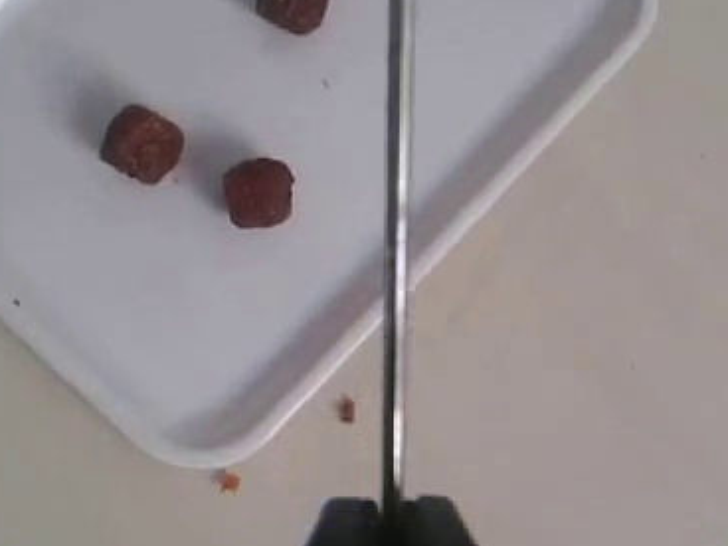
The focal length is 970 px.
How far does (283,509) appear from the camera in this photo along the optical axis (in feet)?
1.099

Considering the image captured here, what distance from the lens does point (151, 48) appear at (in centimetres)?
36.9

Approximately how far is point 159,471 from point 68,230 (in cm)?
9.2

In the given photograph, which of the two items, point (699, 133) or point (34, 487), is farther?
point (699, 133)

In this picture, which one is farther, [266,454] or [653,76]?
[653,76]

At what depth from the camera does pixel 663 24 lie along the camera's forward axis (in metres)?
0.382

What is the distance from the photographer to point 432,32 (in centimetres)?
37.6

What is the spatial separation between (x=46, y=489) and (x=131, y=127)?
0.127 m

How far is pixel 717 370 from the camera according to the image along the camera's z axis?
1.151 ft

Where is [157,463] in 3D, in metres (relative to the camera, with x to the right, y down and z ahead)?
(-0.071, 0.066, 0.337)

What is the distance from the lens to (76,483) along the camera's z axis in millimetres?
334

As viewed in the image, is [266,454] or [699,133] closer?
[266,454]

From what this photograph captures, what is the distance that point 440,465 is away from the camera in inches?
13.37

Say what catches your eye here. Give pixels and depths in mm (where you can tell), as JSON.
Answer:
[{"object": "dates", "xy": [258, 192], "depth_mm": 337}, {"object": "tray", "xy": [8, 42], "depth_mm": 367}, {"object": "skewer", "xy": [394, 161]}]

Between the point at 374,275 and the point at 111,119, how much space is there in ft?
0.369

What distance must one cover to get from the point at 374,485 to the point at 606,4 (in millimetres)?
204

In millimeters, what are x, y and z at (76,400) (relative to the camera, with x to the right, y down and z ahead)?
(-100, 44, 340)

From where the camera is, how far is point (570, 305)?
0.355m
